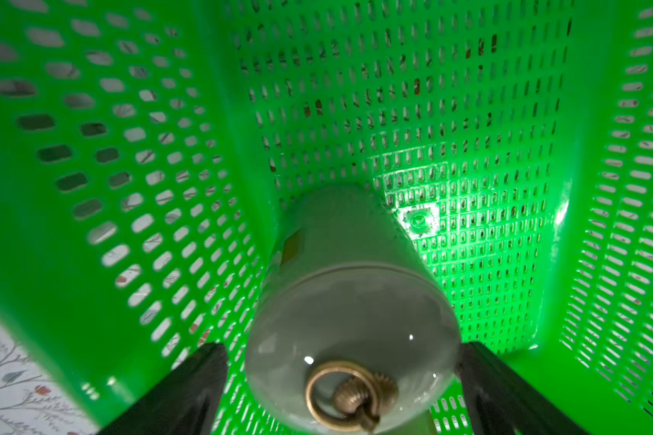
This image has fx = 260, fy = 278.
Query: Which side of the basket seen at x=475, y=102 do I nudge, left or right, so it ends up closer to the middle of the image?
1: left
2: right
Result: 2
Query: If the camera swivels sideways, in which direction, left or right, does the basket seen at x=475, y=102 get centred before it is lost?
1: right
2: left
Result: 1
